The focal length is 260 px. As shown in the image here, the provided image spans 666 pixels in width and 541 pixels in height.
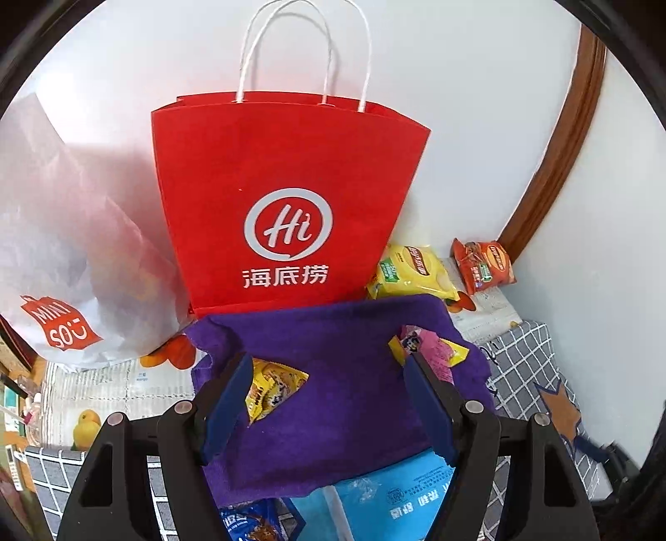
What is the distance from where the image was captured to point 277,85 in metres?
0.20

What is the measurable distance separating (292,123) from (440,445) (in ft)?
0.68

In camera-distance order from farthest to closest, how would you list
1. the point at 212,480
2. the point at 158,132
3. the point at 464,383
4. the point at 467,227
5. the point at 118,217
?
the point at 467,227
the point at 464,383
the point at 118,217
the point at 212,480
the point at 158,132

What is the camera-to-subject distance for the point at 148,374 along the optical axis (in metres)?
0.25

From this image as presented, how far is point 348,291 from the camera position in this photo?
1.078ft

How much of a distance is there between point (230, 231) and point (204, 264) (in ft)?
0.15

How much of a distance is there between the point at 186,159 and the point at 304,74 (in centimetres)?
16.1

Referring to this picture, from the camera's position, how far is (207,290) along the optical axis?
0.848 ft

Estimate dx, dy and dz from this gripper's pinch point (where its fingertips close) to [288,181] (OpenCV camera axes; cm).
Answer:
(-3.2, -12.4, 6.7)

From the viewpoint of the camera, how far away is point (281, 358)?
0.30 m

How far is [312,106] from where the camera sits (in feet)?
0.50

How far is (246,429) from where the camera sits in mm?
231

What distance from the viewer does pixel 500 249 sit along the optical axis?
50.5 centimetres

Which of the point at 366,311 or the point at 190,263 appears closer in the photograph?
the point at 190,263

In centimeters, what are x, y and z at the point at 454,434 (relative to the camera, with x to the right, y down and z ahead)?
(3.9, 4.4, 6.2)

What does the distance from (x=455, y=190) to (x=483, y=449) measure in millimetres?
450

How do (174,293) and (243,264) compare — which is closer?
(243,264)

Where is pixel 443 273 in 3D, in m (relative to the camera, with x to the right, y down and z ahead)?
(0.210, -0.030, 0.431)

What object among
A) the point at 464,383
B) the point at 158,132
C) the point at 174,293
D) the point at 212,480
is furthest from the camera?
the point at 464,383

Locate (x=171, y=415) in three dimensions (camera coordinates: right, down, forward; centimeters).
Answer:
(-5.1, 4.1, 6.4)

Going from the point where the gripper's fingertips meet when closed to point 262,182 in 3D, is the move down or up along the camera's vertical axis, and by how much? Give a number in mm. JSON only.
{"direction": "up", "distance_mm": 122}

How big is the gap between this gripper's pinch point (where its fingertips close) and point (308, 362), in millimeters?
182

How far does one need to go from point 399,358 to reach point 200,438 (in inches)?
10.93

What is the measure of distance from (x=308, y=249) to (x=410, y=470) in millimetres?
239

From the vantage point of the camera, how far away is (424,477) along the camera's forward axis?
0.18m

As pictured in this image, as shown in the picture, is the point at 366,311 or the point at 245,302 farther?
the point at 366,311

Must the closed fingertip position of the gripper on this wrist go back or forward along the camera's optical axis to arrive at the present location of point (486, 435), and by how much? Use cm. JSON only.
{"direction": "back", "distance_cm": 7.4}
